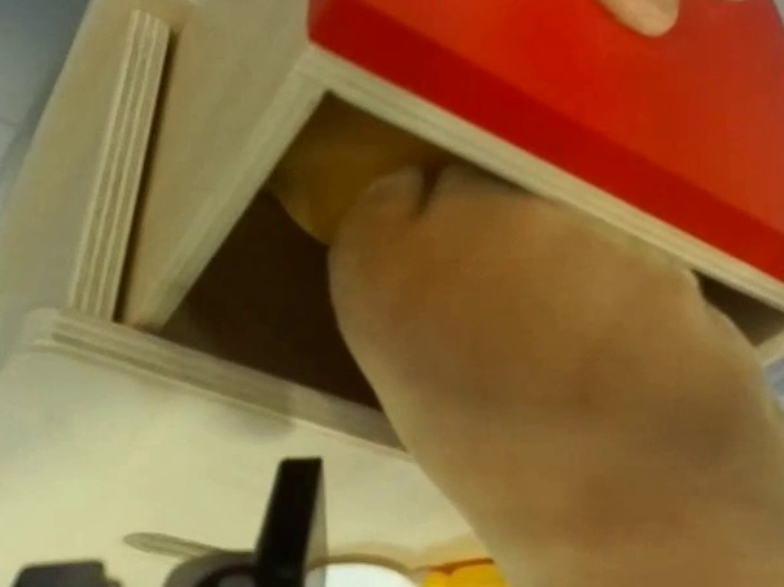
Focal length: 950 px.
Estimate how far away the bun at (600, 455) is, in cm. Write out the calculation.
Real size ≈ 5.6 cm
Edges: (479, 541), (752, 348)
Size in the image = √((752 − 479)² + (541 − 348)²) = 334 px
Distance = focal length × real size ÷ size in the image = 950 × 5.6 ÷ 334 = 15.9 cm
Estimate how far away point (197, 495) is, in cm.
21.1
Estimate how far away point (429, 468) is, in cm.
16.4
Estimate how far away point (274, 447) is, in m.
0.19
